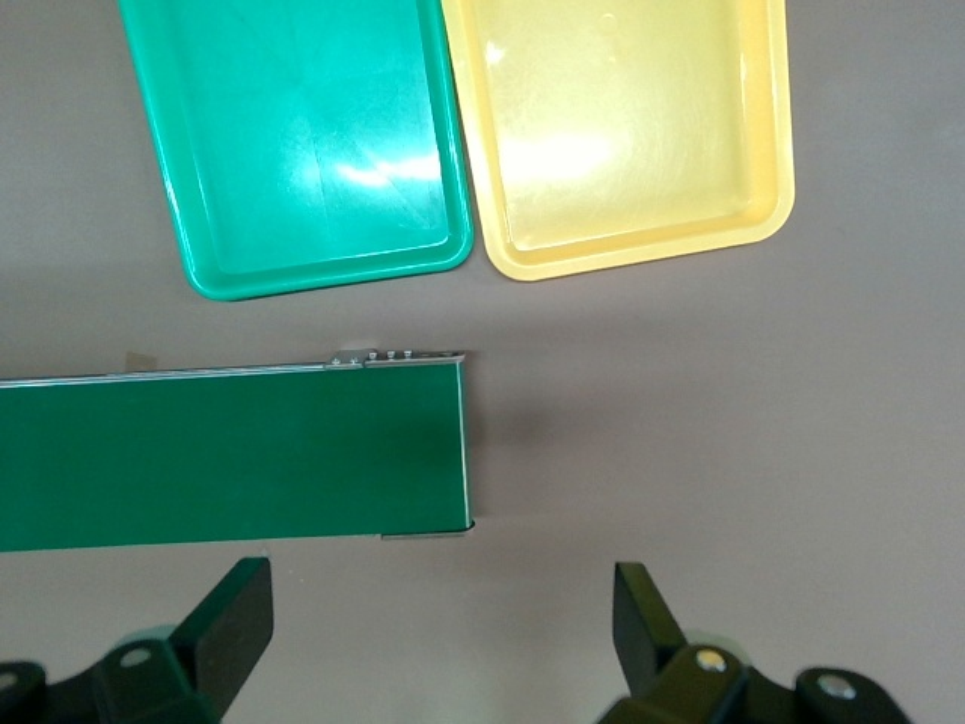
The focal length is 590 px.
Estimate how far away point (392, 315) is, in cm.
53.5
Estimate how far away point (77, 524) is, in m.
0.501
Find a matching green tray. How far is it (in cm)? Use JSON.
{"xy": [303, 136], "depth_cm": 50.0}
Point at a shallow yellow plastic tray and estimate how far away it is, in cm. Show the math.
Pixel: (628, 130)
Edge pixels: (467, 142), (791, 125)
Apparent span = √((791 − 467)² + (142 − 125)²) = 324 px
Real span ≈ 26.6 cm
Depth = focal length × real span ÷ apparent span = 590 × 26.6 ÷ 324 = 48.4 cm
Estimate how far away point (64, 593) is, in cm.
59.6
